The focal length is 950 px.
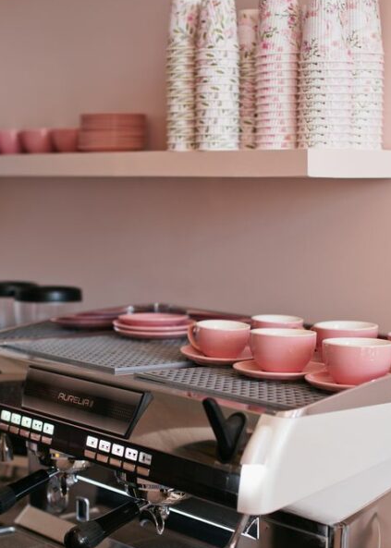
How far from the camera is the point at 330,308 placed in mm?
1686

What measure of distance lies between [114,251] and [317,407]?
1.14 m

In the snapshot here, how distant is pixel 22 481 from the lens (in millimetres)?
1246

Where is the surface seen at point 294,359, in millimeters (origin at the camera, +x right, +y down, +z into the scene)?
(122, 105, 1177)

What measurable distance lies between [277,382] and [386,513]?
0.21 m

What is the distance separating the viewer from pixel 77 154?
1788 mm

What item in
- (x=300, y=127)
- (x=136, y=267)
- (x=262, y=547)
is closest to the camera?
(x=262, y=547)

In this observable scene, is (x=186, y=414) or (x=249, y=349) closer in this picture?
(x=186, y=414)

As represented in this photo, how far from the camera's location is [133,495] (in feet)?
3.88

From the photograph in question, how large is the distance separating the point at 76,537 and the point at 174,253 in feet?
3.15

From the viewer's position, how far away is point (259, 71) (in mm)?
1485

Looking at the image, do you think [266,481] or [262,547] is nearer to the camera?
[266,481]

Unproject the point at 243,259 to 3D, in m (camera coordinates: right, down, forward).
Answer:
(0.09, -0.03, 1.83)

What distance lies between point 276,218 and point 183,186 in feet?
0.83

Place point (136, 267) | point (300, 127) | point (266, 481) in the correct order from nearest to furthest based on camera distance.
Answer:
point (266, 481) → point (300, 127) → point (136, 267)

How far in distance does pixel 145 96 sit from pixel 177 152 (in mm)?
449

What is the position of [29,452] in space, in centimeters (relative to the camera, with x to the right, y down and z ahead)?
(-27, 29, 154)

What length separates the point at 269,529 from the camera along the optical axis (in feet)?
3.77

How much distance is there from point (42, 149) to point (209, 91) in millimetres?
587

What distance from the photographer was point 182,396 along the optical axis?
1092mm

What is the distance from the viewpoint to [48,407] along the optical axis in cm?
124

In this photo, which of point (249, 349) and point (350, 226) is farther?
point (350, 226)

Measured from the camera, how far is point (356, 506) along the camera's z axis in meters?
1.11
